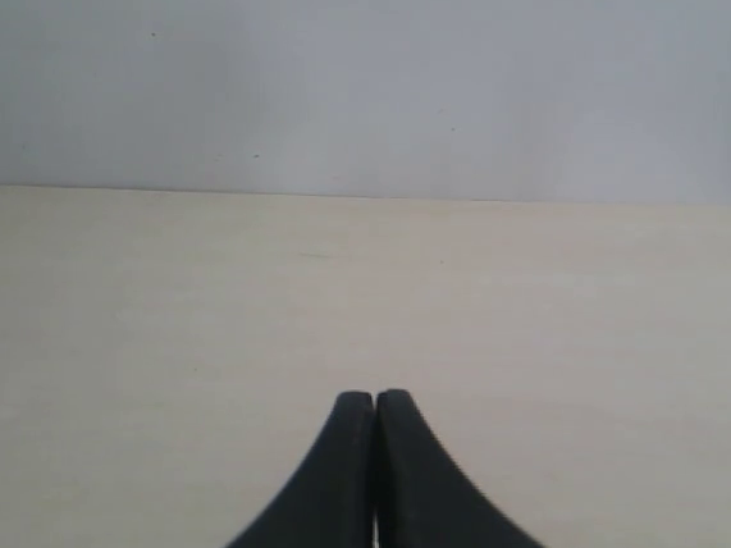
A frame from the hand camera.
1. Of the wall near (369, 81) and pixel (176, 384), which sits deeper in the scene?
The wall near (369, 81), it's more distant.
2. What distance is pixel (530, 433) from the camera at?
That's 39.1 centimetres.
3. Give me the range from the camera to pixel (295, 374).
It's about 43.5 centimetres away.
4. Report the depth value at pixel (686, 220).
It's 66.5 centimetres away.
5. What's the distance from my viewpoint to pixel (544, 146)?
I'd say 65.9 centimetres.
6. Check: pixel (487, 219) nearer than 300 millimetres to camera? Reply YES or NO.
NO.
